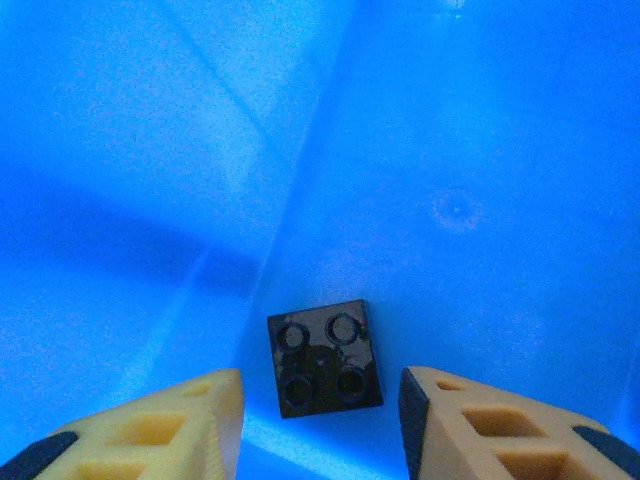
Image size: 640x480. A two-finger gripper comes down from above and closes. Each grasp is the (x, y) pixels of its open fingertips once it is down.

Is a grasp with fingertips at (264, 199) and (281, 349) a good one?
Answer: No

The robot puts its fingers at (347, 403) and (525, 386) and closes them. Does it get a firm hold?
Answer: No

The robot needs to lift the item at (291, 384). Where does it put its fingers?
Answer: [[254, 369], [411, 342]]

